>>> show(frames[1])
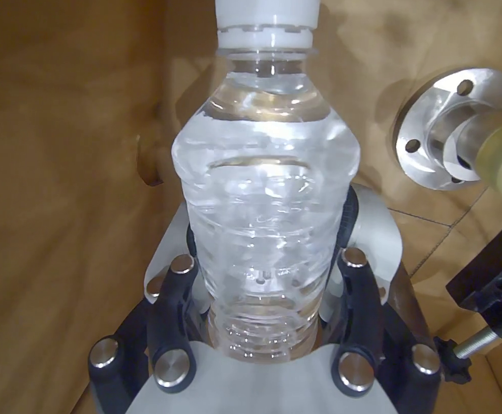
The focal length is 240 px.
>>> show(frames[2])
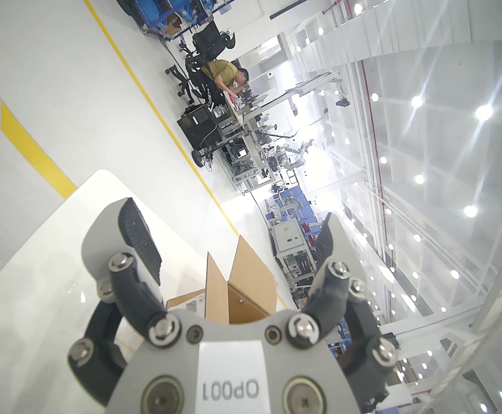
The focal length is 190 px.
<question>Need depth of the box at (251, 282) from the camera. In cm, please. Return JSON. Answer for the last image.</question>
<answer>{"value_cm": 50.8}</answer>
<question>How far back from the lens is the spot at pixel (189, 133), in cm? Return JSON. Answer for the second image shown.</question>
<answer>{"value_cm": 278.9}</answer>
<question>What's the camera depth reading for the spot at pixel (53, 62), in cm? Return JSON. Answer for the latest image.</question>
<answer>{"value_cm": 112.1}</answer>
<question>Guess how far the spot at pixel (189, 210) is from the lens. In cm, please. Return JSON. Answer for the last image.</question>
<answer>{"value_cm": 212.1}</answer>
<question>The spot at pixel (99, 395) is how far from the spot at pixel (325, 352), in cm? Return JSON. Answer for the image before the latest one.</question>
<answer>{"value_cm": 7.3}</answer>
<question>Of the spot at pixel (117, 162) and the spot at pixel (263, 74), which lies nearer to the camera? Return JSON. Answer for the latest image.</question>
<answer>{"value": "spot at pixel (117, 162)"}</answer>
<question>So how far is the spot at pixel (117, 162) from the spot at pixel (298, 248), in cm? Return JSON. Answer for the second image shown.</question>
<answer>{"value_cm": 405.1}</answer>
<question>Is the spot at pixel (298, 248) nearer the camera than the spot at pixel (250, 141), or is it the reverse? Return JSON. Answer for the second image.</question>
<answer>{"value": "spot at pixel (250, 141)"}</answer>
